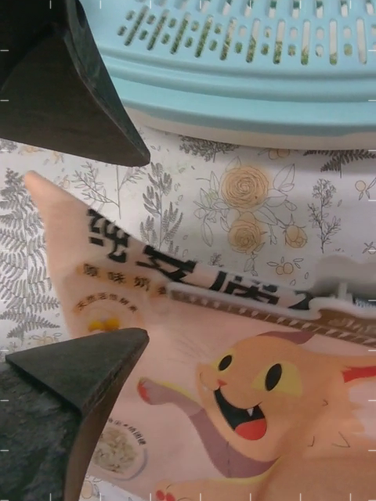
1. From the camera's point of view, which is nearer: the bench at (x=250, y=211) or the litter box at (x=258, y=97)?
the litter box
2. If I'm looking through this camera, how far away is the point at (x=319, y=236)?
~266mm
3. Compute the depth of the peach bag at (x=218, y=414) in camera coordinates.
~167mm
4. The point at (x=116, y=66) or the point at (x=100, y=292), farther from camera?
the point at (x=116, y=66)
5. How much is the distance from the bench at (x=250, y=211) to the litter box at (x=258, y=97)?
~104mm
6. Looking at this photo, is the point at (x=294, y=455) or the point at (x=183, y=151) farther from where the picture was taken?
the point at (x=183, y=151)
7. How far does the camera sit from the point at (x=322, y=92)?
~180mm
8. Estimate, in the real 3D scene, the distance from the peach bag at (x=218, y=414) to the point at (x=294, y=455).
~46mm
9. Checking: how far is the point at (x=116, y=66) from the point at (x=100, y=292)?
~135mm
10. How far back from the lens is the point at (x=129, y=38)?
~197mm
